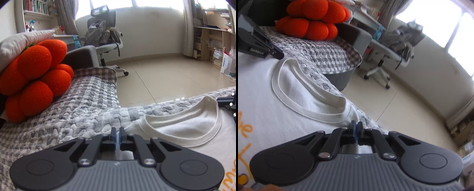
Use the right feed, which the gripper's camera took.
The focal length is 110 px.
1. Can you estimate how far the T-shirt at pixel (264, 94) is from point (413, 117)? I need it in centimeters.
135.8 centimeters
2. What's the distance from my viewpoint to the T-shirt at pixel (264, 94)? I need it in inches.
4.6 inches
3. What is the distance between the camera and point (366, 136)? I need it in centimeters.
9.7 centimeters
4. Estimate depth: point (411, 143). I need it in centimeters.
7.0 centimeters
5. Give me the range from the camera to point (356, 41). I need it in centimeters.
55.8 centimeters
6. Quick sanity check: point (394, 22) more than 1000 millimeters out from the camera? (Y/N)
Y
